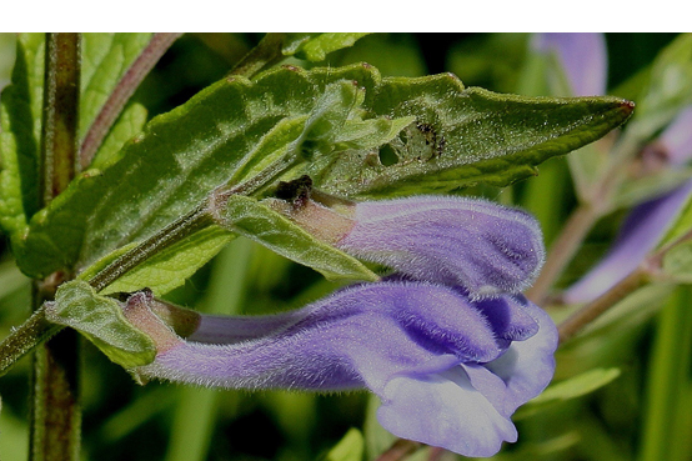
| measured depth of the point at (249, 325) | 1.2 in |
| the hairy flower tube at (377, 350) range from camera | 1.1 in |
| measured depth of the hairy leaf surface at (299, 145) | 1.0 in |
| the green stem at (59, 349) camera depth | 1.2 in |
| d(the green stem at (59, 349), the hairy flower tube at (377, 350)) | 0.3 in |
| range to the point at (528, 356) | 1.1 in |
| distance between the hairy leaf surface at (299, 145) and the point at (249, 325) | 0.2 in |
| estimated depth of the point at (121, 211) | 1.1 in |
